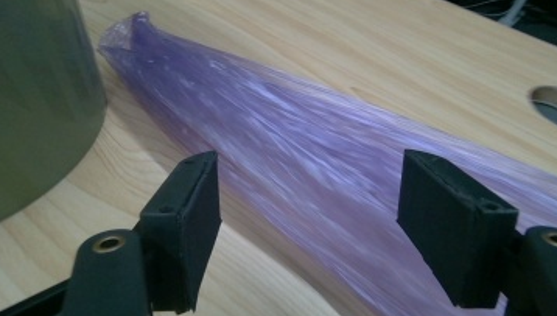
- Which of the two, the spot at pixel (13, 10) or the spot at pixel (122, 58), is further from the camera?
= spot at pixel (122, 58)
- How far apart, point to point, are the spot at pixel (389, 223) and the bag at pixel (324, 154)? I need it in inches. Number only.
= 2.1
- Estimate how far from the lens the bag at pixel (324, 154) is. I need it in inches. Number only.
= 8.0
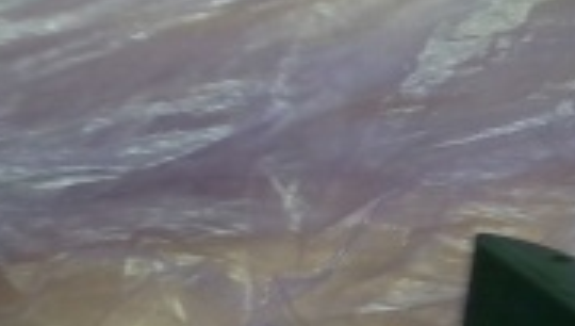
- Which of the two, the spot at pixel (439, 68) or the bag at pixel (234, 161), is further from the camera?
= spot at pixel (439, 68)
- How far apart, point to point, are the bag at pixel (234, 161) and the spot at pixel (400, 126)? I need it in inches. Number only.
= 1.4
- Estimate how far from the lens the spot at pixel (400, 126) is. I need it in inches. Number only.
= 5.7
